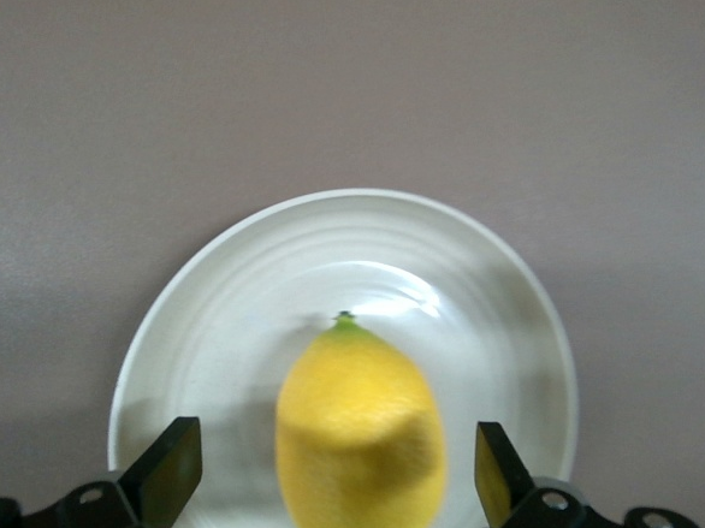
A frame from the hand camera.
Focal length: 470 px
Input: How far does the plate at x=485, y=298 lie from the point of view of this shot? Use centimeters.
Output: Depth: 22.6 cm.
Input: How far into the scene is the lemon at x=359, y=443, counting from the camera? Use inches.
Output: It's roughly 6.0 in from the lens.
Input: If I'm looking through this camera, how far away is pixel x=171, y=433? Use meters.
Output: Roughly 0.136 m.
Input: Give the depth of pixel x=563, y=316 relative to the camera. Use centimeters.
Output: Its depth is about 24.8 cm.
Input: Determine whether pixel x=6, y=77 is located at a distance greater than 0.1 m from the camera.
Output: yes
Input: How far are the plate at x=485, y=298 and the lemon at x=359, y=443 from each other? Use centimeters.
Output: My estimate is 10.6 cm.
